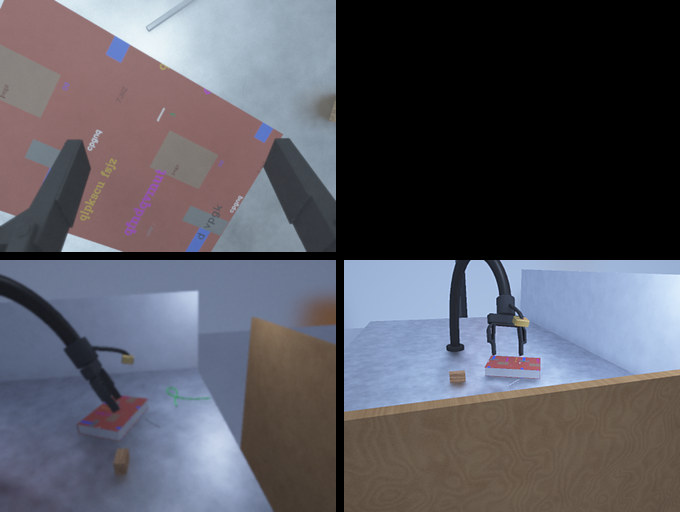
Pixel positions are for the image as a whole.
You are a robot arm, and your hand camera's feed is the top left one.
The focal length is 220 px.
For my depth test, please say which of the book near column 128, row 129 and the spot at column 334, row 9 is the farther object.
the spot at column 334, row 9
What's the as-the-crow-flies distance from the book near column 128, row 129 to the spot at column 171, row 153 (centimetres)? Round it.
4 centimetres
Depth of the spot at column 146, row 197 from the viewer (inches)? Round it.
7 inches
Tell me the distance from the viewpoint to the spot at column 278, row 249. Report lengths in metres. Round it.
0.25 metres
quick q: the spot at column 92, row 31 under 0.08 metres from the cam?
no
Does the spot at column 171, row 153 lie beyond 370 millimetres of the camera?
no
